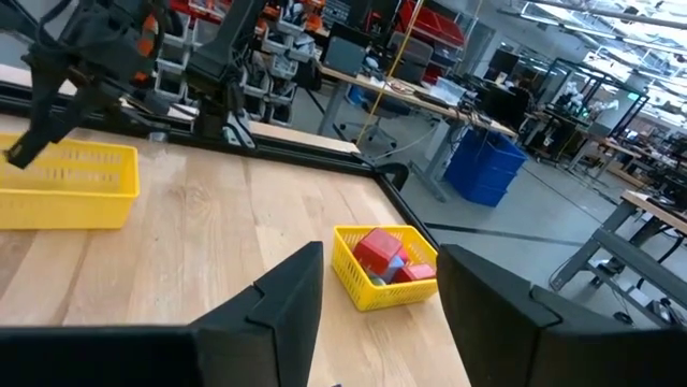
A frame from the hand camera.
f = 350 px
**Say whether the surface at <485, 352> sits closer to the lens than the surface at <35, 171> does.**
Yep

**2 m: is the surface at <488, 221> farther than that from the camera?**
Yep

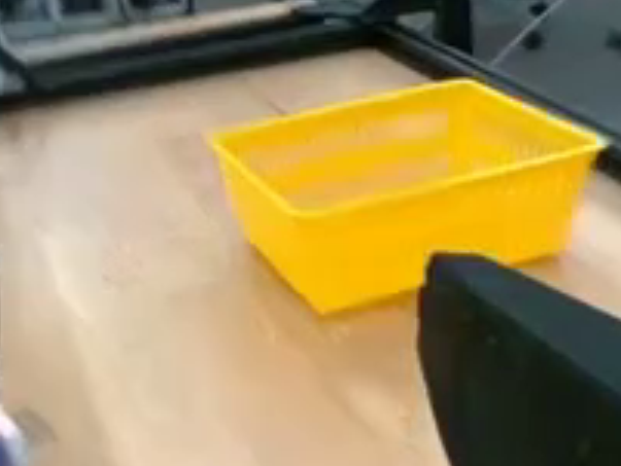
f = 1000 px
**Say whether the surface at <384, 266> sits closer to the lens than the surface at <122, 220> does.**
Yep

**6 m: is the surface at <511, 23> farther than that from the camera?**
Nope

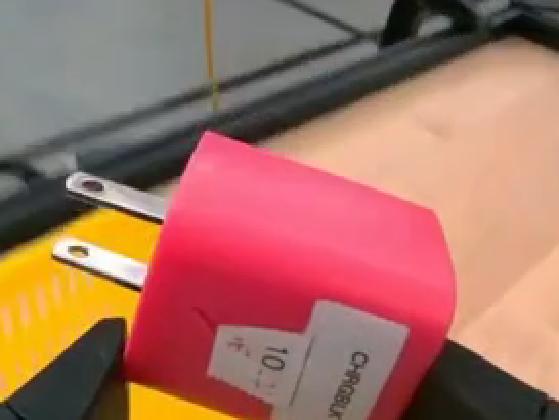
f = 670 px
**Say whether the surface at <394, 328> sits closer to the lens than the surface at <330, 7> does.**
Yep

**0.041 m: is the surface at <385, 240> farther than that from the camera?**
Yep

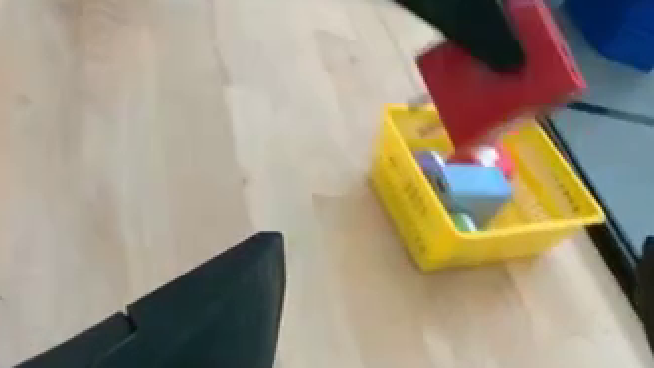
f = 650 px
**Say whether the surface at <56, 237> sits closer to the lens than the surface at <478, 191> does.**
Yep

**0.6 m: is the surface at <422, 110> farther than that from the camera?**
Nope

